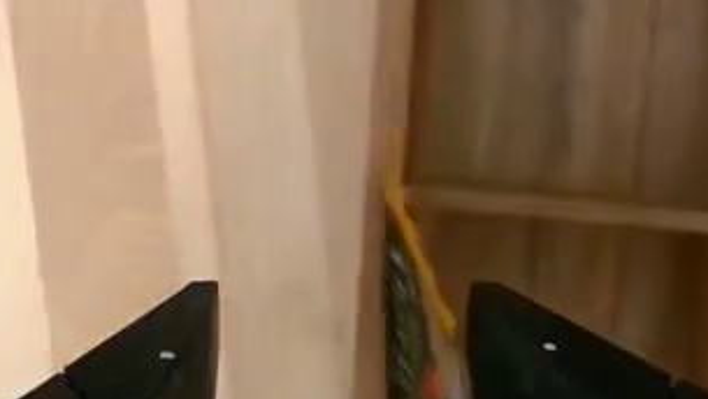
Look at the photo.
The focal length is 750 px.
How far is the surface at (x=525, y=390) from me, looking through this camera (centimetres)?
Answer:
8.8 centimetres
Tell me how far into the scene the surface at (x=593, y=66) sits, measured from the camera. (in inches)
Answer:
7.3 inches
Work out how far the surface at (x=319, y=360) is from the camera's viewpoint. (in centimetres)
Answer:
21.3 centimetres
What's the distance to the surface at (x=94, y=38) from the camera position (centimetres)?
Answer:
22.0 centimetres
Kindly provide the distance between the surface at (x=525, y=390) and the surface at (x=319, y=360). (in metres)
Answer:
0.130 metres
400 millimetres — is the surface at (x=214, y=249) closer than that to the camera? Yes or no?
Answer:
Yes
